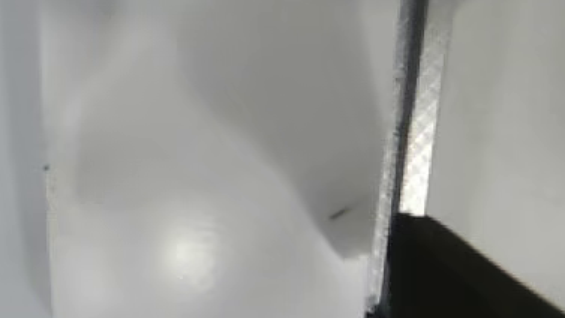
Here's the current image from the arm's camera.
Break down the path from the hand to the white eraser into its three gripper-frame parts. Use centimeters.
0.8 cm to the right, 1.1 cm up, 1.7 cm forward
